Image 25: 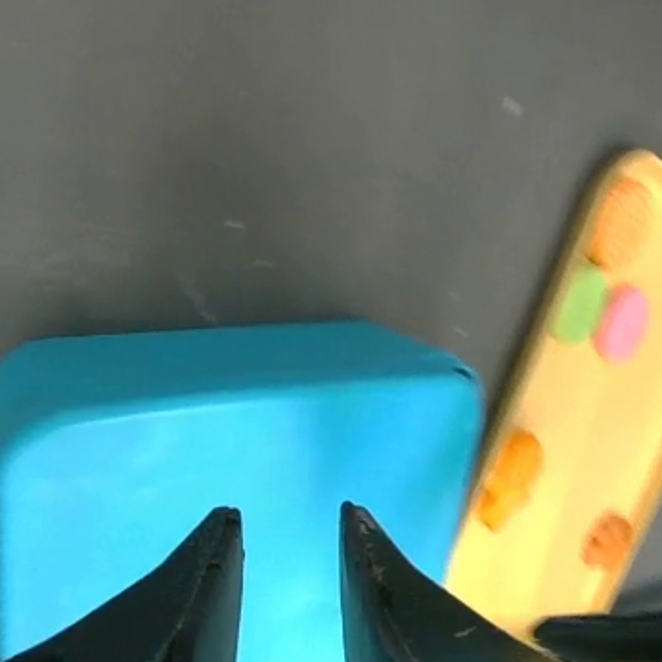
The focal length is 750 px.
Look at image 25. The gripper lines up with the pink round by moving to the right.
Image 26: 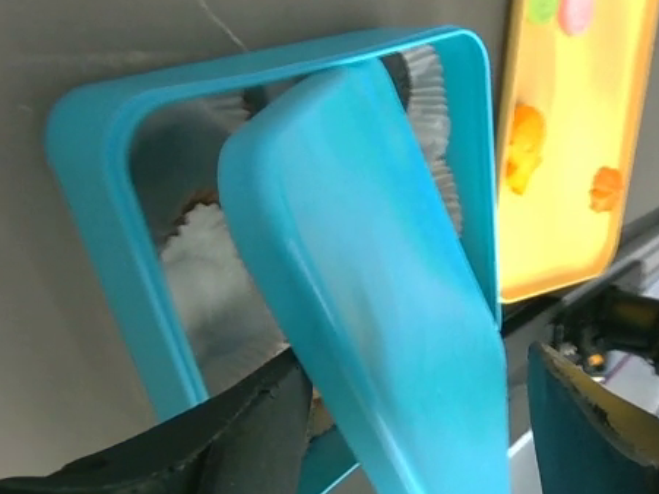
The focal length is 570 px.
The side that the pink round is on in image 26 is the right.
